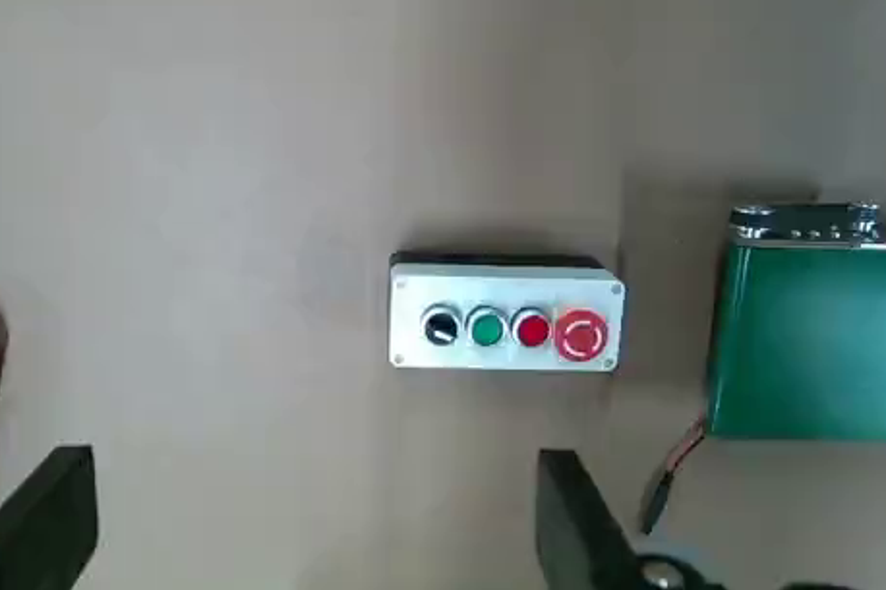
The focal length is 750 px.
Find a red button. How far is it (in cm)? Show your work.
Location: (579, 331)
Opposite edges: (556, 335), (606, 335)
Size in the image = 606 − 556 = 50 px
Real size ≈ 3.6 cm
Distance = focal length × real size ÷ size in the image = 750 × 3.6 ÷ 50 = 54.0 cm
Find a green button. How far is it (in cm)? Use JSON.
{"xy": [488, 327], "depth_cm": 54.4}
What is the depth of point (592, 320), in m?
0.537
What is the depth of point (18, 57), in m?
0.581
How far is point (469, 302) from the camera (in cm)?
54.9
